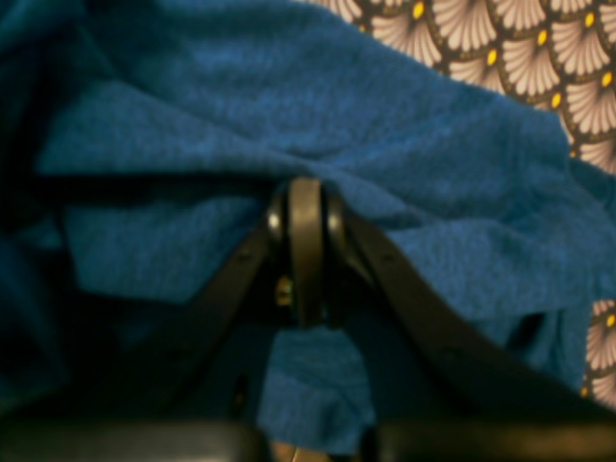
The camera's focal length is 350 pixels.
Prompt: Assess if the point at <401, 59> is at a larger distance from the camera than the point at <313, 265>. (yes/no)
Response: yes

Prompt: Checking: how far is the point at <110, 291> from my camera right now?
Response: ~10.9 centimetres

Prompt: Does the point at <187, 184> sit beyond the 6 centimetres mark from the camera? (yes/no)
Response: yes

